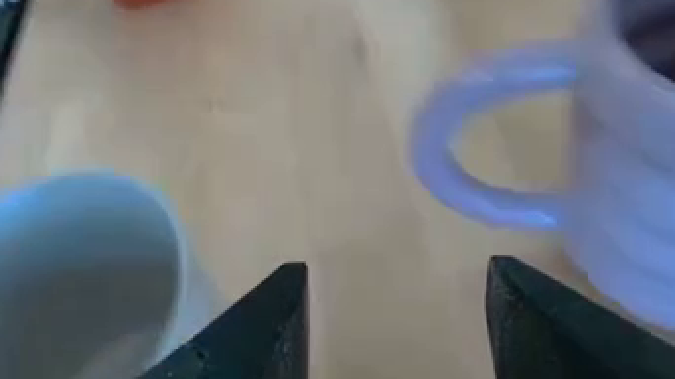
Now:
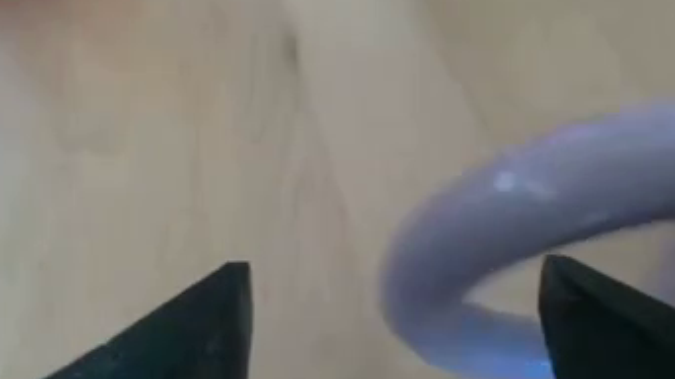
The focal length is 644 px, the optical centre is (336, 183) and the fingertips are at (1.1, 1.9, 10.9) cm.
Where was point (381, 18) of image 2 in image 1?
[424, 33]
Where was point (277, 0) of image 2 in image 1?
[350, 20]
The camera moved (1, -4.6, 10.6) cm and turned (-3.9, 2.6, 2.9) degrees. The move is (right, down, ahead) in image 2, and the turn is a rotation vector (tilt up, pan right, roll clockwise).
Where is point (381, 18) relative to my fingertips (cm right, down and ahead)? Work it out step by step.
Match in image 1: (424, 33)
Lens distortion: small
With the camera's turn undone = (424, 33) rotated by (3.9, -2.6, -2.9) degrees = (387, -17)
Shift in y = -17 - 18 = -35 px
Pixels from centre = -17 - 183 = -200 px
Depth = (focal length * move down - pixels from centre * move ahead) / shift = (644 * (-4.6) - (-200) * 10.6) / (-35) = (-2962.4 - (-2120)) / (-35) = -842.4 / (-35) = 24.1 cm
Right of the camera = (x - centre x) * depth / focal length = (381 - 336) * 24.1 / 644 = 1.7 cm
Down from the camera = (y - centre y) * depth / focal length = (18 - 183) * 24.1 / 644 = -6.2 cm
Offset = (right, down, depth) - fingertips = (1.7, -6.2, 24.1) - (1.1, 1.9, 10.9) = (0.6, -8.1, 13.2) cm
If I closed now, would that point be between the fingertips? no
